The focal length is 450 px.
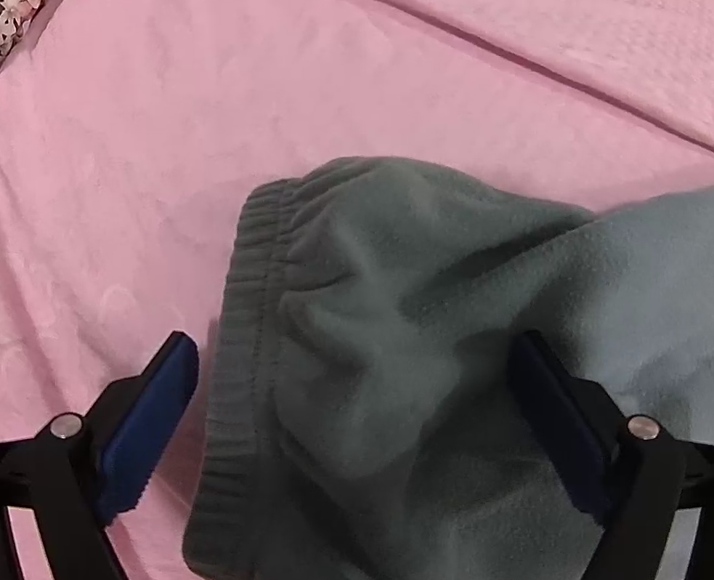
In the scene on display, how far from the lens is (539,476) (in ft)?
0.323

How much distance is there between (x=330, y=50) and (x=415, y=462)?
0.530 ft

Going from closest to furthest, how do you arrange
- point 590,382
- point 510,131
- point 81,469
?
point 81,469 → point 590,382 → point 510,131

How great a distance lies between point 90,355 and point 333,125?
123 mm

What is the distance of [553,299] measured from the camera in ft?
0.350

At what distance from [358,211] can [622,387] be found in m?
0.091

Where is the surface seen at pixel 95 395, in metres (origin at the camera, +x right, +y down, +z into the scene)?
(-0.087, 0.039, 0.130)

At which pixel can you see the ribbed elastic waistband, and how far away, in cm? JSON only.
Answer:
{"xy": [236, 348], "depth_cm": 10.3}

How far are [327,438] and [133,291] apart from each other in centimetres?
9.4

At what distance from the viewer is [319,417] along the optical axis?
0.091 m

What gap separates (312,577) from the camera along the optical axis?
8.6cm

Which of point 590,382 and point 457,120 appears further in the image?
point 457,120

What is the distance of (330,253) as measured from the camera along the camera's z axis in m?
0.097

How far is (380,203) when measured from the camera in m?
0.099

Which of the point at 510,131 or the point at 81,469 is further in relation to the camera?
the point at 510,131

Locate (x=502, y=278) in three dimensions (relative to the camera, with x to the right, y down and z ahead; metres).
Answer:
(0.036, -0.002, 0.107)

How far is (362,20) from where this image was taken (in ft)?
0.573

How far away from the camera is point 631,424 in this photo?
7.4 cm
